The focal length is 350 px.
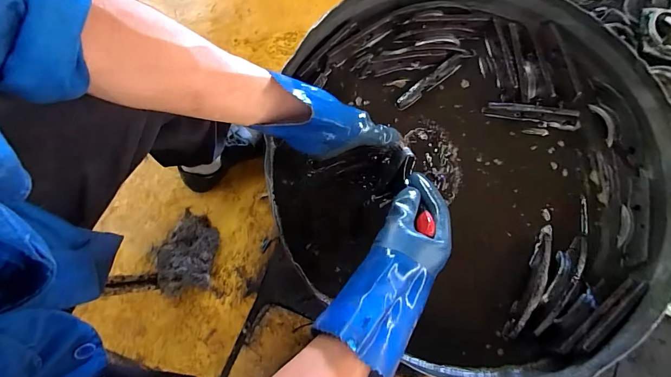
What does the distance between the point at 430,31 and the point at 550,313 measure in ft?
1.478

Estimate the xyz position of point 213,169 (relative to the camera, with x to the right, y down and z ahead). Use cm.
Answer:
(-27.4, -4.2, 77.9)

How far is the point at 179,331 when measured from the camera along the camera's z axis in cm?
78.4

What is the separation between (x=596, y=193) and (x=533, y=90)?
193 mm

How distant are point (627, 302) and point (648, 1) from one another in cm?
99.6

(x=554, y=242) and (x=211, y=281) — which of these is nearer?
(x=554, y=242)

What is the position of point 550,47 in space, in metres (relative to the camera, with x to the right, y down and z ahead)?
(0.349, -0.228, 0.561)

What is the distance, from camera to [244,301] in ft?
2.610

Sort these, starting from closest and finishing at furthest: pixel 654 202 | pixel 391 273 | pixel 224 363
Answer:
pixel 391 273
pixel 654 202
pixel 224 363

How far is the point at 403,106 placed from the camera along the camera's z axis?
1.780 feet

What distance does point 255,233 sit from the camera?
83.8 cm

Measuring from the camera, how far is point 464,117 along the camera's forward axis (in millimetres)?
549

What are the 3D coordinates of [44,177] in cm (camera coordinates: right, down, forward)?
(-32.7, -1.2, 38.8)

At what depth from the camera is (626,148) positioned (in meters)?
0.535

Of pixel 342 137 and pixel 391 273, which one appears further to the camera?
pixel 342 137

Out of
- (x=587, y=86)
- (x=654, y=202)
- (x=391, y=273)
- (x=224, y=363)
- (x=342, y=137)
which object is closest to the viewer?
(x=391, y=273)

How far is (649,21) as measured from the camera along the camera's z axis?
910mm

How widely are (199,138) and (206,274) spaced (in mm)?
388

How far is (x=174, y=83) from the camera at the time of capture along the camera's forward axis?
13.20 inches

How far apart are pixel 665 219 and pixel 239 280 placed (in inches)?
30.37

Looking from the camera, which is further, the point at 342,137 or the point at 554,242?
the point at 554,242

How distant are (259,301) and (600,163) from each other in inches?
27.71

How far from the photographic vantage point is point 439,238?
0.361m
